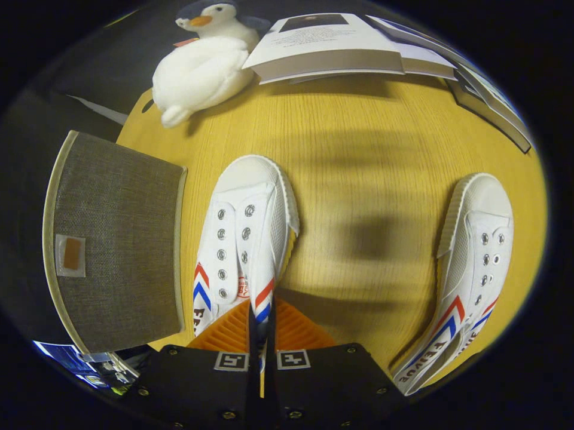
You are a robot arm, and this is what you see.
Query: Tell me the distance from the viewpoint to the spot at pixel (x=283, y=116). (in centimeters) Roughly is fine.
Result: Approximately 19 cm.
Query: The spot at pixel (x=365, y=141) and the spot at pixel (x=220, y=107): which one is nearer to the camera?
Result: I'd say the spot at pixel (x=365, y=141).
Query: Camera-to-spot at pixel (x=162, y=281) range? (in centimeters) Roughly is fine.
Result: About 19 cm.
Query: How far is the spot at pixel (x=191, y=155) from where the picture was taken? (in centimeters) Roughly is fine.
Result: Roughly 23 cm from the viewpoint.
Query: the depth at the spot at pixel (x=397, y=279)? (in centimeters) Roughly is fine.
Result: 13 cm or so.
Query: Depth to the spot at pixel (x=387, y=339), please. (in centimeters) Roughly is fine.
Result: That's 12 cm.
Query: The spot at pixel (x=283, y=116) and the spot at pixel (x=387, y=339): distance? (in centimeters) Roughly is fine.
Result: The distance is about 27 cm.
